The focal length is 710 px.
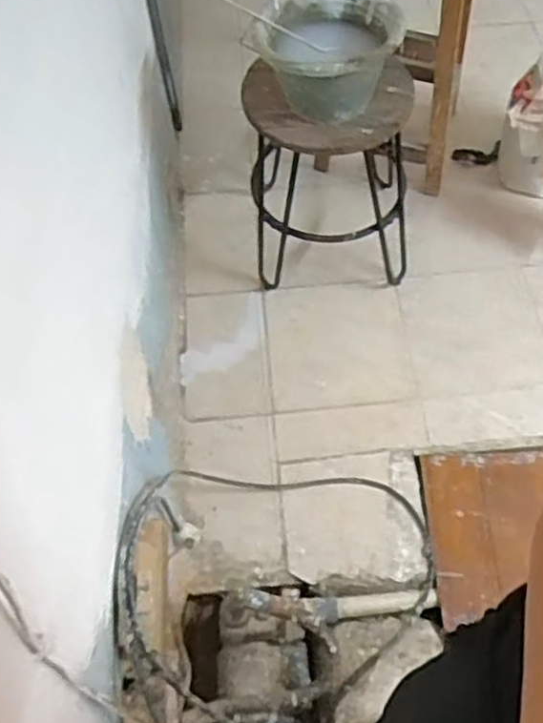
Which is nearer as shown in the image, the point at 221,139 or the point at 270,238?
the point at 270,238

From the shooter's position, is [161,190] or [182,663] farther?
[161,190]

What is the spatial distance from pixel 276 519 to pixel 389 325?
1.510ft

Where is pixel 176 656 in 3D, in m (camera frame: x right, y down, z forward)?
(-0.148, 0.464, 1.227)

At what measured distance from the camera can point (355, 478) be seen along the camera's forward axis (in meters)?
1.357

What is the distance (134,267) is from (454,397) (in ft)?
2.252

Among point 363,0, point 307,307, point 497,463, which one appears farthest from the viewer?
point 307,307

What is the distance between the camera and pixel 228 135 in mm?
1732

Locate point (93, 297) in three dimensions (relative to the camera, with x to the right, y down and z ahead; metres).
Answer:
(-0.258, -0.095, 1.051)

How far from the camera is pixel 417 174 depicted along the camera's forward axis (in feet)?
5.230

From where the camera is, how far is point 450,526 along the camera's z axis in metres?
1.311

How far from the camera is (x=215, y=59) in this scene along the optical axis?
172.2 centimetres

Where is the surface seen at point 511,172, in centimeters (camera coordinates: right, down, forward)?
(59.3, -46.4, 166.9)

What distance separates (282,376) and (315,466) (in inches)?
7.90

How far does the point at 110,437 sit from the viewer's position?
0.961 meters

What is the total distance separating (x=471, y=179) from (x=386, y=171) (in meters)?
0.237

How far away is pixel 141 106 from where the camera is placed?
56.25 inches

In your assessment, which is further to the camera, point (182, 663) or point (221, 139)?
point (221, 139)

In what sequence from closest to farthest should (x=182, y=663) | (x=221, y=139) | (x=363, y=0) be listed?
(x=363, y=0)
(x=182, y=663)
(x=221, y=139)

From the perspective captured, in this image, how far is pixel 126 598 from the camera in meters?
0.858

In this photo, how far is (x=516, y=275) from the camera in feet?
5.138

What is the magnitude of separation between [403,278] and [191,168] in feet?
1.930

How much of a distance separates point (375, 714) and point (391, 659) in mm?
81
